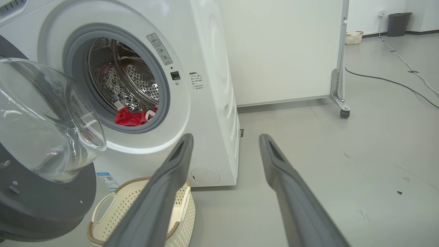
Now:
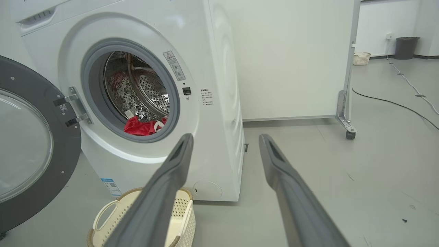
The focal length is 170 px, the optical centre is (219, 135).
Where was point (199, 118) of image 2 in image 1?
[190, 104]
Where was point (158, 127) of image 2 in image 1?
[150, 116]
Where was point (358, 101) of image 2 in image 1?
[351, 79]
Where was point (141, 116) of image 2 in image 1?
[132, 108]
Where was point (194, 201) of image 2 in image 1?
[193, 188]
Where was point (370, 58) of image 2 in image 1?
[363, 37]
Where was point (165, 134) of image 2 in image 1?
[157, 123]
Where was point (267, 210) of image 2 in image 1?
[265, 192]
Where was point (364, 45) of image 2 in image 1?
[356, 23]
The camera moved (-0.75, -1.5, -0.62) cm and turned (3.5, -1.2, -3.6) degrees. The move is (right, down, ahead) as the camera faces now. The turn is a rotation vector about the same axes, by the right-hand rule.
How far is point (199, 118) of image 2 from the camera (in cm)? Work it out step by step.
Match in image 1: (190, 104)
Lens distortion: small
Without the rotation = (190, 104) rotated by (-3.5, 1.2, 3.6) degrees = (196, 113)
Parallax in y = 113 - 118 = -5 px, too small to triangulate
Estimated depth ≈ 48.1 cm
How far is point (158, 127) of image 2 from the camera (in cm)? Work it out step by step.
Match in image 1: (150, 116)
Lens distortion: small
Without the rotation = (150, 116) rotated by (-3.5, 1.2, 3.6) degrees = (155, 122)
Parallax in y = 122 - 127 = -5 px, too small to triangulate
Estimated depth ≈ 58.7 cm
